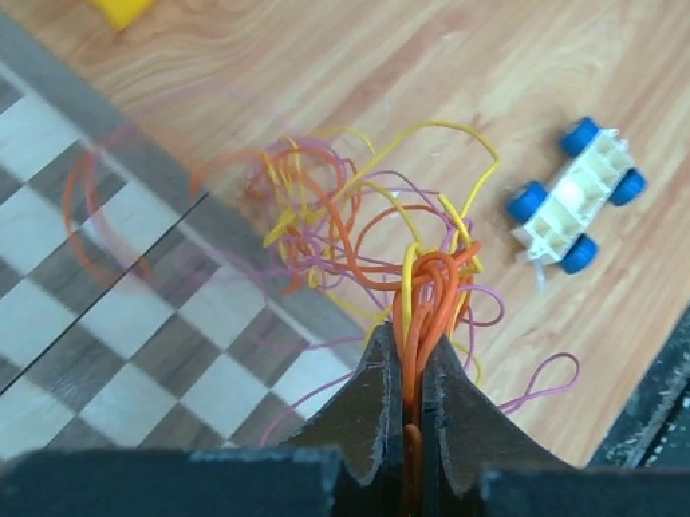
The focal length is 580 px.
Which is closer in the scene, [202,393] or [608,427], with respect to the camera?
[202,393]

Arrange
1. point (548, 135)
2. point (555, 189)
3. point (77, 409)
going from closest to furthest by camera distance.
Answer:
point (77, 409) → point (555, 189) → point (548, 135)

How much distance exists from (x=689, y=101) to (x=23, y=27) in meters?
0.445

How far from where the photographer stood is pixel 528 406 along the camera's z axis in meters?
0.354

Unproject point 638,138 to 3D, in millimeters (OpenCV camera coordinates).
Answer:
(218, -89, 407)

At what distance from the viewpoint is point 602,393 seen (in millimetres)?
368

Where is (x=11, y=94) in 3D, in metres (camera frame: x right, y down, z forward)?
(-0.153, -0.076, 0.290)

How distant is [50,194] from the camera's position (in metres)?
0.286

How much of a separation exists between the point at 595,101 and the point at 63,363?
1.209 ft

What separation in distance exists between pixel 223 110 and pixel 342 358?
154mm

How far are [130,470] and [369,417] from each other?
56mm

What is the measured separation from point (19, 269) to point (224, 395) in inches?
4.22

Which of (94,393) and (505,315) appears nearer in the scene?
(94,393)

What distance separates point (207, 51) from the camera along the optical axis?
0.340m

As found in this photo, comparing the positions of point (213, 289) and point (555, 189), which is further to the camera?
point (555, 189)

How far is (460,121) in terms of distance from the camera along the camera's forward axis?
0.372 m

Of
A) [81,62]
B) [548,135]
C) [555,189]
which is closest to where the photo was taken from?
[81,62]

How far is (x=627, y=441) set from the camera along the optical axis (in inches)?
14.61

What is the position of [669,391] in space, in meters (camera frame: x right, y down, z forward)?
(0.231, 0.095, 0.384)

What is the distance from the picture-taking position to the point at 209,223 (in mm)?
301

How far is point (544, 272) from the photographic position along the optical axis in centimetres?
37.0

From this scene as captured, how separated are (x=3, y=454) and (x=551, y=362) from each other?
29.7cm

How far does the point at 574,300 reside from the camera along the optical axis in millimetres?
373
